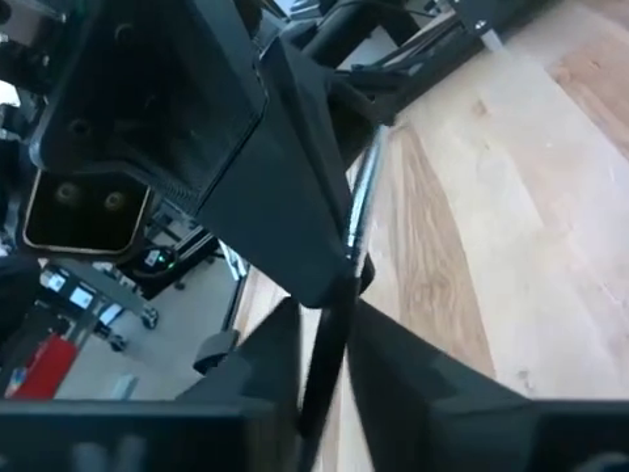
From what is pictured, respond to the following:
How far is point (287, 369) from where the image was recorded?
69mm

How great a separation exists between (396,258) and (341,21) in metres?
0.535

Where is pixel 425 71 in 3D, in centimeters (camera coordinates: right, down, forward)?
(10.6, -15.9, 42.1)

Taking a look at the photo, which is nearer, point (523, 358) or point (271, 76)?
point (271, 76)

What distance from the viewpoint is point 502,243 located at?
0.239m

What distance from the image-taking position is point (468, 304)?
22.8cm

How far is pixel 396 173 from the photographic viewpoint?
37.0 cm

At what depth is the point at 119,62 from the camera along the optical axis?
0.305ft

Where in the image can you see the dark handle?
(323, 354)

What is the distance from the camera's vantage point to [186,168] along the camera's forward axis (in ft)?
0.321

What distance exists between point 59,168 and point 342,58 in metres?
0.686

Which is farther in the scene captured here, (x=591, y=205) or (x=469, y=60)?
(x=469, y=60)

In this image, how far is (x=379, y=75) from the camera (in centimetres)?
43.6

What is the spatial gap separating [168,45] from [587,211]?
0.675ft

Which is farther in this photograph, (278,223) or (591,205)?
(591,205)

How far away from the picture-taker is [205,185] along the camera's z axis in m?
0.096

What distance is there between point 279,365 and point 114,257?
11.5 cm

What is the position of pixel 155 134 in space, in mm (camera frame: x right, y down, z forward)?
(-39, -25, 102)
